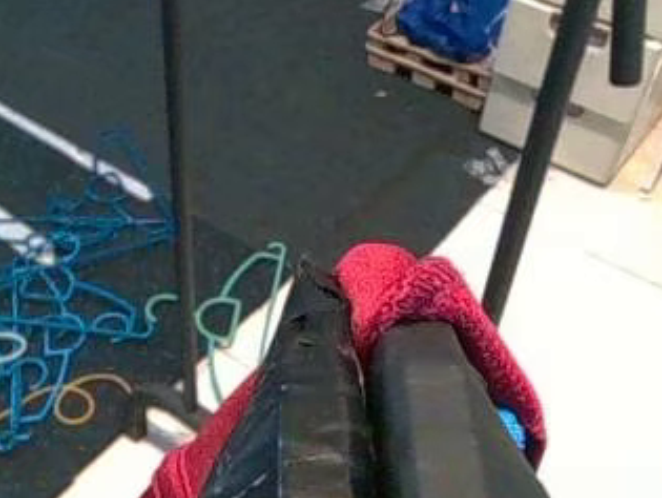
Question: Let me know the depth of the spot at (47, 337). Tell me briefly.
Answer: Maybe 1092 mm.

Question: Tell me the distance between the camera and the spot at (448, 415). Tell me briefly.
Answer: Somewhere near 75 mm.

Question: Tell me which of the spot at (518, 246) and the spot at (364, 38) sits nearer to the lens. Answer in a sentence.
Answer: The closer one is the spot at (518, 246).

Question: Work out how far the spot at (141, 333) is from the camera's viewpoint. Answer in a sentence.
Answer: It's 1117 mm away.

